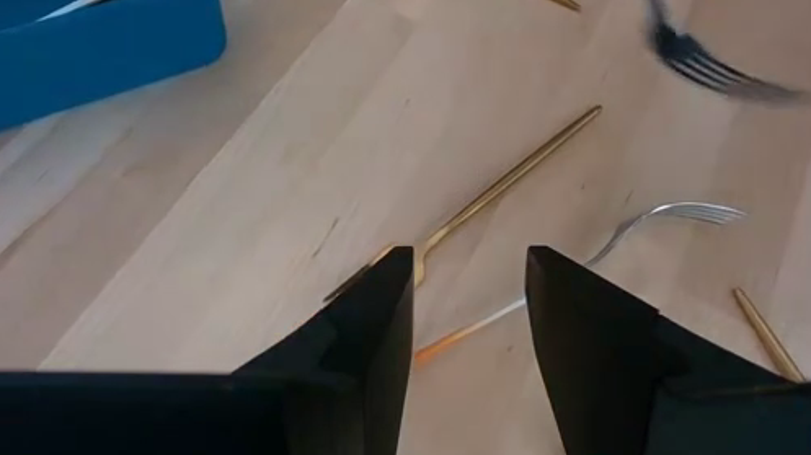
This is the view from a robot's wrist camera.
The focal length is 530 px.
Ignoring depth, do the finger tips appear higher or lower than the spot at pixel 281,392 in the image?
Higher
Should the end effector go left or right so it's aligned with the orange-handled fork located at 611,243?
Right
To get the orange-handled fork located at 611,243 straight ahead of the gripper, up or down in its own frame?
Down
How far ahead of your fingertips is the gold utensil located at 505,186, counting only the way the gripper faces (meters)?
0.161 m
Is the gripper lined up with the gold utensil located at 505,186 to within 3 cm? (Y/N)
N
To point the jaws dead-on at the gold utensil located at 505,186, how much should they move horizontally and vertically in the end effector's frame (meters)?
Right: 0.034 m / down: 0.044 m
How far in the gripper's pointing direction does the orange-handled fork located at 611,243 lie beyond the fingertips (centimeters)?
14.3 cm
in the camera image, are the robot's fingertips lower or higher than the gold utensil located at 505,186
Lower
